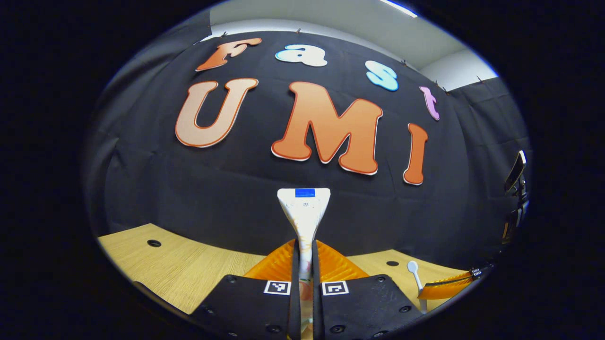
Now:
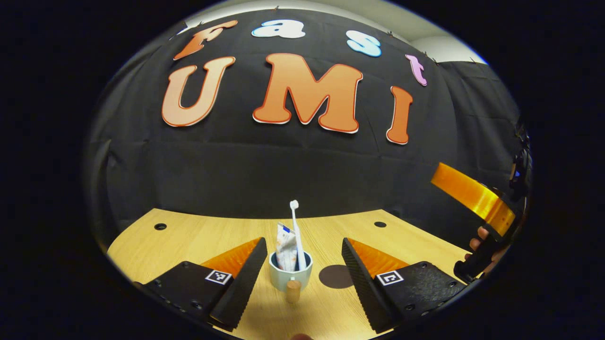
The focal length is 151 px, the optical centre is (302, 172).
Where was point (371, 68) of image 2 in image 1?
[389, 103]
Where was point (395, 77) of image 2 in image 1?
[411, 112]
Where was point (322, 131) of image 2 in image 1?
[341, 172]
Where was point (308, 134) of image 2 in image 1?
[327, 173]
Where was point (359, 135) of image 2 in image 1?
[378, 177]
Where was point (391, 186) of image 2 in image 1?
[404, 227]
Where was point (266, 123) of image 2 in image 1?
[284, 159]
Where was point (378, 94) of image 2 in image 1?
[396, 131]
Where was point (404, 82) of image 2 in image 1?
[420, 118]
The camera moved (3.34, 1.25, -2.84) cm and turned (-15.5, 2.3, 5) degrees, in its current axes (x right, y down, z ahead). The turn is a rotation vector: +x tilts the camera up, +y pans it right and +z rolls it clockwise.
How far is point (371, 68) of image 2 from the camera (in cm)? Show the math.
Same point in image 1: (389, 103)
Lens distortion: too large to triangulate
Depth ≈ 46.3 cm
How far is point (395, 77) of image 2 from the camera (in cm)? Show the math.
Same point in image 1: (411, 112)
Lens distortion: too large to triangulate
Depth ≈ 49.4 cm
